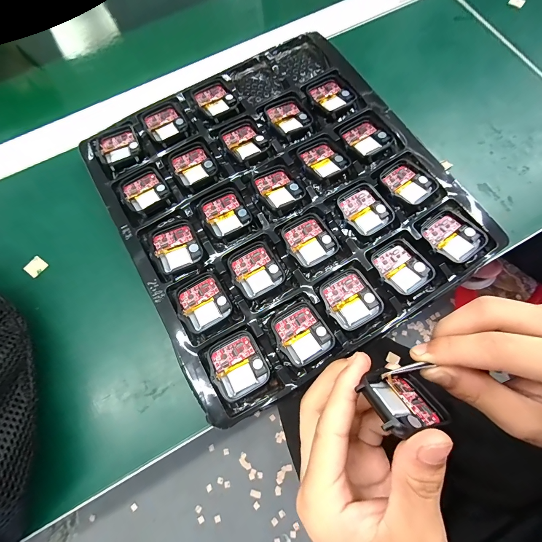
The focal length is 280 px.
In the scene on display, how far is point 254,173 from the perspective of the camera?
0.831 ft

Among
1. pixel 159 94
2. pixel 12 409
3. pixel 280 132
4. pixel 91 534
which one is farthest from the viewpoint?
pixel 91 534

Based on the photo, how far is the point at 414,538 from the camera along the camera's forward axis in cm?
13.1

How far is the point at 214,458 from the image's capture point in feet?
2.69

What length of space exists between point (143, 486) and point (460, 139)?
106.6 centimetres

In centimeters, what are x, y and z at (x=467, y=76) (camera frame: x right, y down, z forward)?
(21.5, -21.2, 30.8)

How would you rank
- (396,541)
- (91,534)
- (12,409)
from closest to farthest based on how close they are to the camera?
(396,541) < (12,409) < (91,534)

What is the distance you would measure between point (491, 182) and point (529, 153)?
0.182ft

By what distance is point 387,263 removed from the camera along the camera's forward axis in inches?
8.88

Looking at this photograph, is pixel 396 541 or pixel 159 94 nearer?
pixel 396 541

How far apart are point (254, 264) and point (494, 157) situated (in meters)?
0.26

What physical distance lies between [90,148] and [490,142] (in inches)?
15.36

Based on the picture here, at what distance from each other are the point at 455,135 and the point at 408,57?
11.3 cm

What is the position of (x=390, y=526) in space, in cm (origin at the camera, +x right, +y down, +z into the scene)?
(5.8, 12.3, 13.6)

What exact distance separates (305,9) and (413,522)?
5.170 feet

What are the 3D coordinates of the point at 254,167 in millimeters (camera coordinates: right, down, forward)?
(-15, -93, 253)

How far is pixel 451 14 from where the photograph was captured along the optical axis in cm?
32.7

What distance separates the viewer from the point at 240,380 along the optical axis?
0.20 m

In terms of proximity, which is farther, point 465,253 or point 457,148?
point 457,148

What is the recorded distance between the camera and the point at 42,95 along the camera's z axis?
36.22 inches

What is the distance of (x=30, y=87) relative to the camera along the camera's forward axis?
888 mm

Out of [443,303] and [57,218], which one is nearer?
[57,218]

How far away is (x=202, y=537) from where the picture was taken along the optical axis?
0.77 meters
